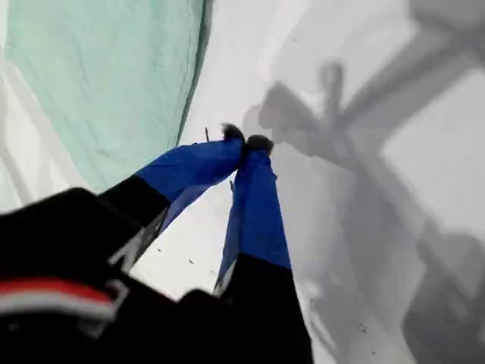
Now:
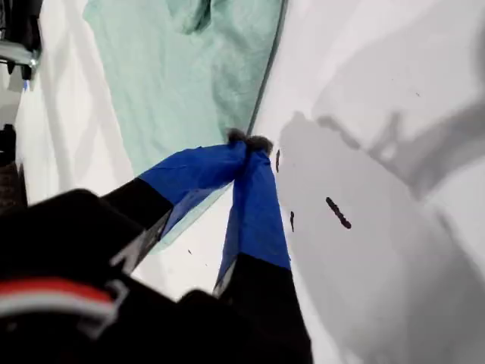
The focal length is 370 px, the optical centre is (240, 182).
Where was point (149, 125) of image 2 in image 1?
[91, 139]
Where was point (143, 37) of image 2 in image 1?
[63, 58]
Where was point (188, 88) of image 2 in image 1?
[111, 90]
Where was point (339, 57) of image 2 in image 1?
[222, 14]
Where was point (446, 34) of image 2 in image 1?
out of view
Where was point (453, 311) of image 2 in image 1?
[372, 206]
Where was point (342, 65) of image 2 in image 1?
[226, 21]
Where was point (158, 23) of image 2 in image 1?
[72, 40]
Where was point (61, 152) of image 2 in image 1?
[27, 197]
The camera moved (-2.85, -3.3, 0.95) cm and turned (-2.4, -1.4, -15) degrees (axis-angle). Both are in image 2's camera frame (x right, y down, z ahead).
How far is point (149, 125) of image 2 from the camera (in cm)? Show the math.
Match in image 1: (91, 139)
Lens distortion: small
Corrected for the turn = (91, 139) rotated by (2.4, 1.4, 15) degrees = (118, 88)
Shift in y = 88 - 125 = -37 px
Pixels from centre = 88 - 182 = -94 px
Depth = (focal length * move down - pixels from centre * move ahead) / shift = (370 * (-3.3) - (-94) * 0.95) / (-37) = (-1221 - (-89.3)) / (-37) = -1131.7 / (-37) = 30.6 cm
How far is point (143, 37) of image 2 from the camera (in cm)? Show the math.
Match in image 1: (63, 58)
Lens distortion: small
Corrected for the turn = (63, 58) rotated by (2.4, 1.4, 15) degrees = (111, 1)
Shift in y = 1 - 37 = -36 px
Pixels from centre = 1 - 182 = -181 px
Depth = (focal length * move down - pixels from centre * move ahead) / shift = (370 * (-3.3) - (-181) * 0.95) / (-36) = (-1221 - (-171.95)) / (-36) = -1049.05 / (-36) = 29.1 cm
